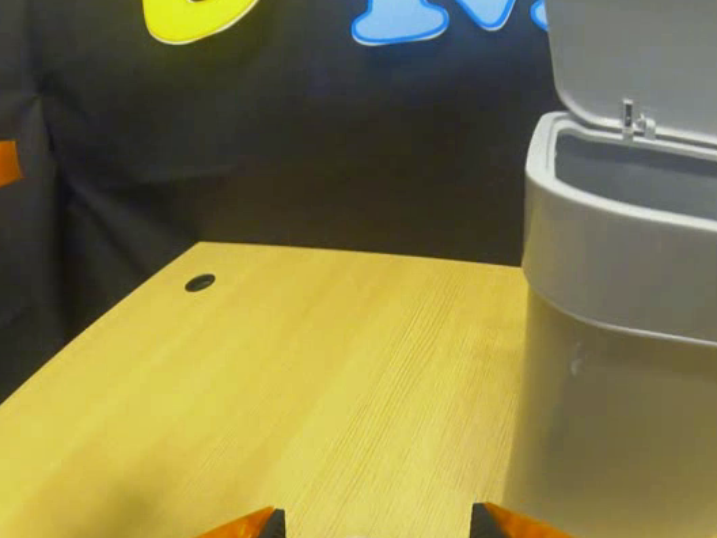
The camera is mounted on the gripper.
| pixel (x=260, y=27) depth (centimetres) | 50.3 |
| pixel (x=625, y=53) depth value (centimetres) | 20.9 |
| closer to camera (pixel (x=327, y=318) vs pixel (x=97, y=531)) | pixel (x=97, y=531) |
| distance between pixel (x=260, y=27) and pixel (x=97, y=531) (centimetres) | 70.3 |
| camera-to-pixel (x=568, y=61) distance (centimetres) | 23.4 |
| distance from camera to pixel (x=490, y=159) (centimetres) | 50.1 |
